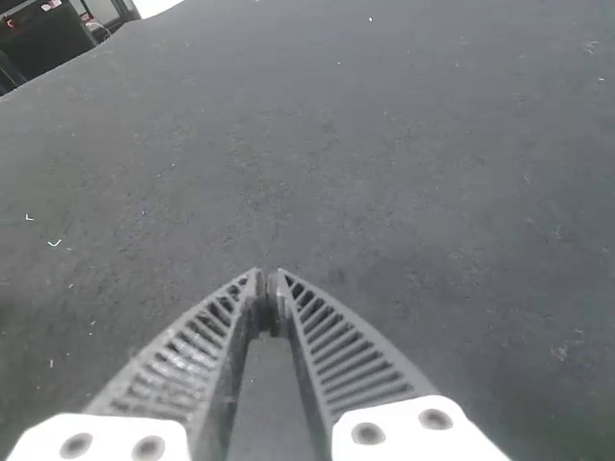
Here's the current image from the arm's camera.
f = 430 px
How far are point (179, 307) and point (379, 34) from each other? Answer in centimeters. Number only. 23.0
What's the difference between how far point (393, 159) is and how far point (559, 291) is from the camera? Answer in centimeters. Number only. 6.2
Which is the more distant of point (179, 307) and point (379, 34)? point (379, 34)
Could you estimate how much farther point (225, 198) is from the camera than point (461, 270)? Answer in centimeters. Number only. 6.2
